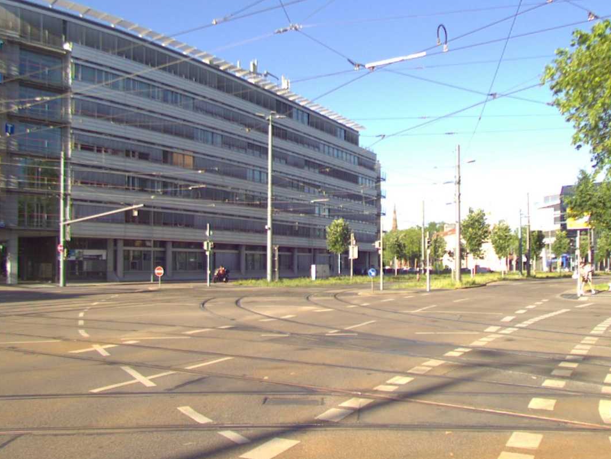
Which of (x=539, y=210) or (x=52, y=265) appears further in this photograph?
(x=539, y=210)

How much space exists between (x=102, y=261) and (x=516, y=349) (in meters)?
54.3

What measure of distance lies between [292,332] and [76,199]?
47.1 metres

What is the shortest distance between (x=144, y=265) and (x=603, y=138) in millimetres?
46476

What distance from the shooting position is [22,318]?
17.3m

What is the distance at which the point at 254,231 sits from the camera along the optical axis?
242 feet

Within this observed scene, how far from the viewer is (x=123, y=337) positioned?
1181cm

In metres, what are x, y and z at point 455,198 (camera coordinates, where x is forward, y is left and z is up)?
(39.34, -10.47, 2.04)

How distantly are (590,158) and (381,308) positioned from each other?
20.7 metres

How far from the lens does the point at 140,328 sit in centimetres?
1394

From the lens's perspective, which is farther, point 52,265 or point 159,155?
point 159,155

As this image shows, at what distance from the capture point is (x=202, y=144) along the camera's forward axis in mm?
66676

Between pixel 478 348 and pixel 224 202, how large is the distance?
6158 centimetres

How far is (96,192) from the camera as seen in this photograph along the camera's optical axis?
56.0 metres

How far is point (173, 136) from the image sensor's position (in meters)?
63.4

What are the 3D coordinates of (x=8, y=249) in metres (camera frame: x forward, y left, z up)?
(51.77, 26.36, -1.76)

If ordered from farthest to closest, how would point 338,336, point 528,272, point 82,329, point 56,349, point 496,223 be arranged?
point 528,272 > point 496,223 > point 82,329 > point 338,336 > point 56,349

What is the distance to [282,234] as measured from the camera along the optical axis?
7924 cm

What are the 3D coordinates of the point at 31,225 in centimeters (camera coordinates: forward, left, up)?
(5929, 2787, 31)

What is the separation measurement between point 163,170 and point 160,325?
163 feet

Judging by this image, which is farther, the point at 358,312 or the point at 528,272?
the point at 528,272

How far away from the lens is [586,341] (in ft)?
33.9

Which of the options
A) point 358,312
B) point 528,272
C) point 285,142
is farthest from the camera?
point 285,142
